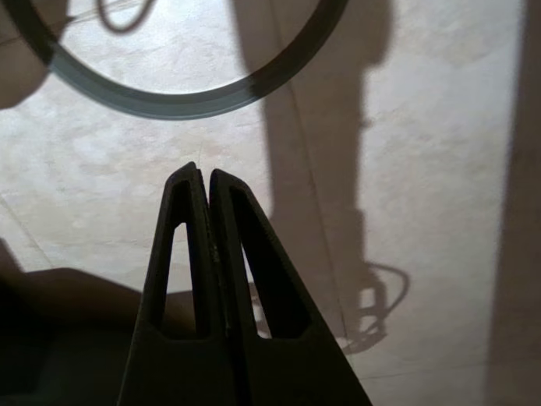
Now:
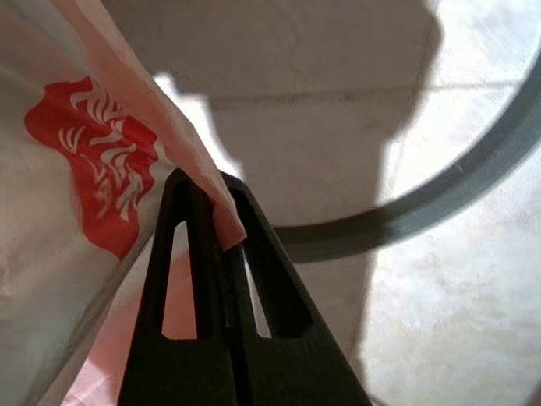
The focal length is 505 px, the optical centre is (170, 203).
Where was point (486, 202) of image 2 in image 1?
[361, 33]
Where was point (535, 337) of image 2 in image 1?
[471, 152]
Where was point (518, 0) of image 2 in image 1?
out of view
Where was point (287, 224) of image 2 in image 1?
[214, 87]
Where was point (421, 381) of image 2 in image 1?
[390, 216]
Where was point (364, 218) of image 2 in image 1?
[270, 69]
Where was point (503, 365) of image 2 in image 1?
[458, 187]
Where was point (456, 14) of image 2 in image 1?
out of view
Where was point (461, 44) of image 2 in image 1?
out of view
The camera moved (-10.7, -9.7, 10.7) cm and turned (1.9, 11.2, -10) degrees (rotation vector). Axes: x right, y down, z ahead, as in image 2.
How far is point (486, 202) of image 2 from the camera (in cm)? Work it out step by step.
Same point in image 1: (361, 33)
Lens distortion: small
Corrected for the turn = (361, 33) rotated by (-1.9, -11.2, 10) degrees = (277, 85)
Parallax in x = 277 - 486 = -209 px
Pixels from centre = 277 - 170 = 107 px
Depth = (focal length · move right - pixels from centre · move ahead) / parallax = (505 · (-10.7) - 107 · 10.7) / (-209) = (-5403.5 - 1144.9) / (-209) = -6548.4 / (-209) = 31.3 cm
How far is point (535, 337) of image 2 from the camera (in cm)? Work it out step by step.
Same point in image 1: (471, 152)
Lens distortion: small
Corrected for the turn = (471, 152) rotated by (-1.9, -11.2, 10) degrees = (352, 213)
Parallax in x = 352 - 535 = -183 px
Pixels from centre = 352 - 170 = 182 px
Depth = (focal length · move right - pixels from centre · move ahead) / parallax = (505 · (-10.7) - 182 · 10.7) / (-183) = (-5403.5 - 1947.4) / (-183) = -7350.9 / (-183) = 40.2 cm
